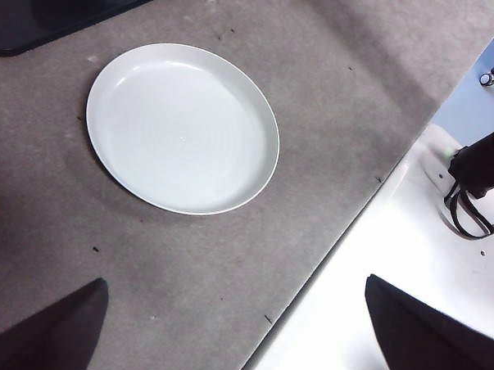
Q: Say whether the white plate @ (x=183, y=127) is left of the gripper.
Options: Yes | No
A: Yes
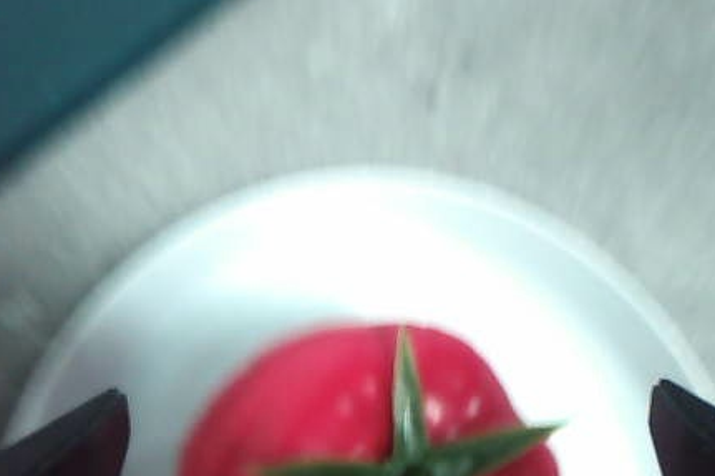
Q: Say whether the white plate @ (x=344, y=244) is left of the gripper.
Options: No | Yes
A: Yes
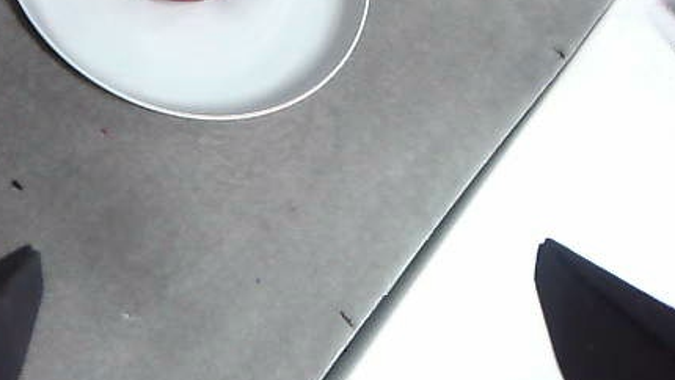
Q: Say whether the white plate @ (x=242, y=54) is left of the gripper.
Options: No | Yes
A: Yes
